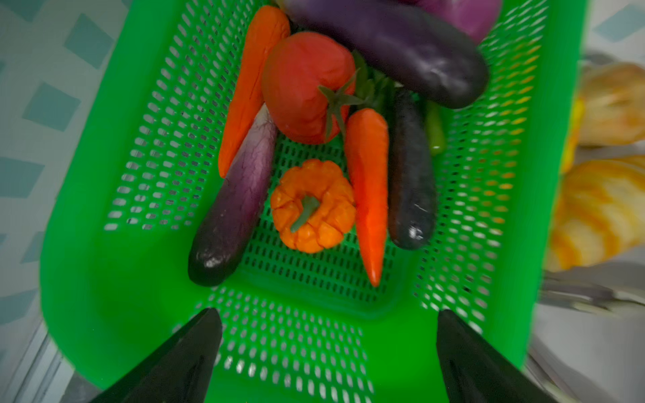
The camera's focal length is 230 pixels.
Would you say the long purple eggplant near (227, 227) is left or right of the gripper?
Left, no doubt.
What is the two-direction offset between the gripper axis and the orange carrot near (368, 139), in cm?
You'd move 3.7 cm right and 4.3 cm up.
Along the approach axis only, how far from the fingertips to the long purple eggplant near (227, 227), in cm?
Approx. 8.4 cm.
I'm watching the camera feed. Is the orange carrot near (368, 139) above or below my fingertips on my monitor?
In the frame, the orange carrot near (368, 139) is above the fingertips.
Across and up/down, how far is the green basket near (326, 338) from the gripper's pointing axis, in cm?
Move 0.1 cm right and 8.3 cm down.
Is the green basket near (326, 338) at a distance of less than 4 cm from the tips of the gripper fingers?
No
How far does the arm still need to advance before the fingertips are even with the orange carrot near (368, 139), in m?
0.123 m ahead.
